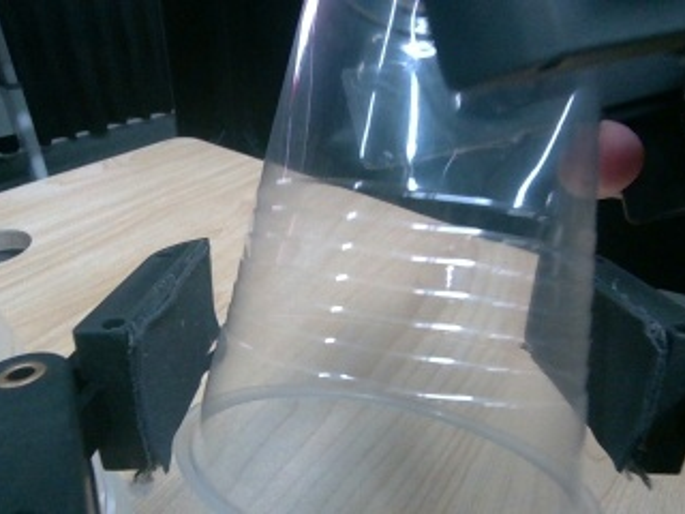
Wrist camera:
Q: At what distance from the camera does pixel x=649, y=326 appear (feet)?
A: 0.2 feet
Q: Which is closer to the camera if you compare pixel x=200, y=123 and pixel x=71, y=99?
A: pixel x=200, y=123
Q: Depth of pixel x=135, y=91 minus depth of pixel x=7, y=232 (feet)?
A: 6.1 feet
